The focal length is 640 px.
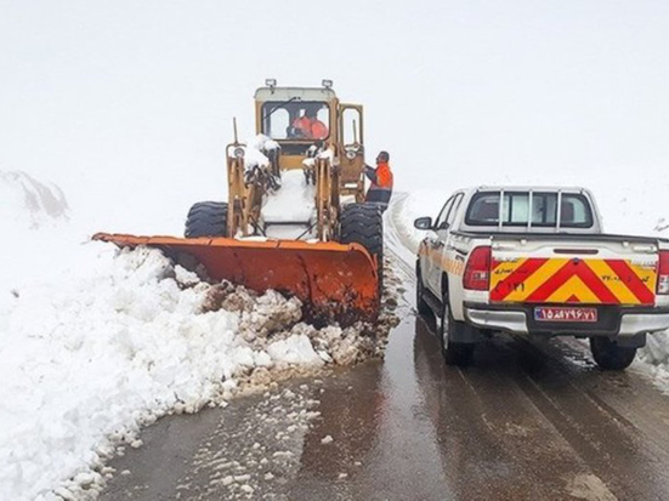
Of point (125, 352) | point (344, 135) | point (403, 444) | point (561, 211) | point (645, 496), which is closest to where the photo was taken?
point (645, 496)

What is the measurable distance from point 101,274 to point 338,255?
2.51 meters

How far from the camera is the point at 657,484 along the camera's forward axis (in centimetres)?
391

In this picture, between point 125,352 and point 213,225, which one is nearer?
point 125,352

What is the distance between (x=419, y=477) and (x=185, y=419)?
6.15 ft

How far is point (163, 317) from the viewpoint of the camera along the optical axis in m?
5.98

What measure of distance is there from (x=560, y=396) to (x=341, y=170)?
595 cm

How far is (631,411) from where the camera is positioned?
16.9 feet

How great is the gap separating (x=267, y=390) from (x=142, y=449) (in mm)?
1419

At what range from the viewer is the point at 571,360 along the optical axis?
6.66 m

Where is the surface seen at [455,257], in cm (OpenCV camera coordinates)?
(116, 7, 609)

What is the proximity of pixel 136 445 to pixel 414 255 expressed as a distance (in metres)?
12.0

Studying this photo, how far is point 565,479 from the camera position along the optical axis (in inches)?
155

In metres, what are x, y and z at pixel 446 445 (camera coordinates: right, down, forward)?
(0.78, 1.36, 4.44)

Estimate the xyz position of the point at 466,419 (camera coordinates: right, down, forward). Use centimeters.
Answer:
(103, 131, 496)

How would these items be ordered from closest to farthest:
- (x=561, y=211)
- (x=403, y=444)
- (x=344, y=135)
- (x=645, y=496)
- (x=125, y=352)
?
(x=645, y=496)
(x=403, y=444)
(x=125, y=352)
(x=561, y=211)
(x=344, y=135)

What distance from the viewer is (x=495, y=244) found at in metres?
5.42

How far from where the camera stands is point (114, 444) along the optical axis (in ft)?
14.0

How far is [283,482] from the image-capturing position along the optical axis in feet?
12.7

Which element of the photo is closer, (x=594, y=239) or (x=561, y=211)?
(x=594, y=239)

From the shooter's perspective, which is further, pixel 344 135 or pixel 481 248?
pixel 344 135

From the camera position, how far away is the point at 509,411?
201 inches

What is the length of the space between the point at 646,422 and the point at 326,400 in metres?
2.50
